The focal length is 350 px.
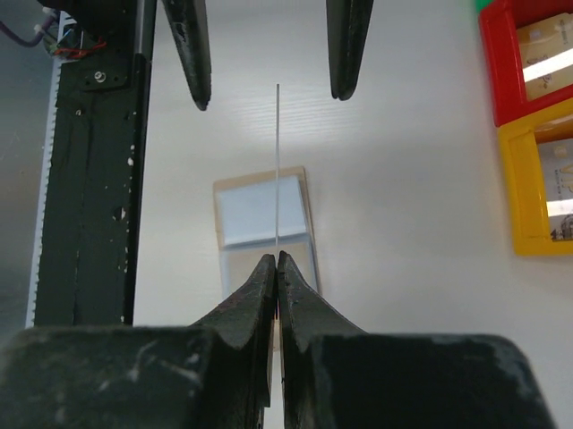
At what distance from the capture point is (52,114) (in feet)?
1.488

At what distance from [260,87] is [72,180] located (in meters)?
0.258

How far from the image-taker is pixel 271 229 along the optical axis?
0.368m

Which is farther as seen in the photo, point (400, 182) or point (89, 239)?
point (89, 239)

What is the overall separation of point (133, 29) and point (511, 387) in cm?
53.6

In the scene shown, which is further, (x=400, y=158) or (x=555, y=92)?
(x=400, y=158)

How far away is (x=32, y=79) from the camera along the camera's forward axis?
0.472 m

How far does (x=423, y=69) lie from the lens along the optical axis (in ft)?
1.219

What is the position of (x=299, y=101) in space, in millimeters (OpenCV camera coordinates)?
(15, -130, 393)

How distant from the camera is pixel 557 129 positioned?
30.0 centimetres

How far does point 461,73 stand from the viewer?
0.363 meters

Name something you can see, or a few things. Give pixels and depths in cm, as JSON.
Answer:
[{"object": "tan card", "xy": [538, 40], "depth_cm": 33.6}, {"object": "yellow bin", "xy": [515, 206], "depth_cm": 30.7}, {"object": "single credit card", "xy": [277, 161], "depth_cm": 38.5}, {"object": "grey card", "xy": [557, 174], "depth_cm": 31.4}, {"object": "red bin", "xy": [491, 63], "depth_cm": 33.3}]

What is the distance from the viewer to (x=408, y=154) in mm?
361

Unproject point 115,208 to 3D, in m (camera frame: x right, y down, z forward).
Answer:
(-0.204, -0.010, 0.416)

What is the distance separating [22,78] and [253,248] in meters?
0.411

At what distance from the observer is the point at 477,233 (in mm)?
337

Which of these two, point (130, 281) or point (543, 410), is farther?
point (130, 281)

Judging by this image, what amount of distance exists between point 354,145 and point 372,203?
2.60 inches
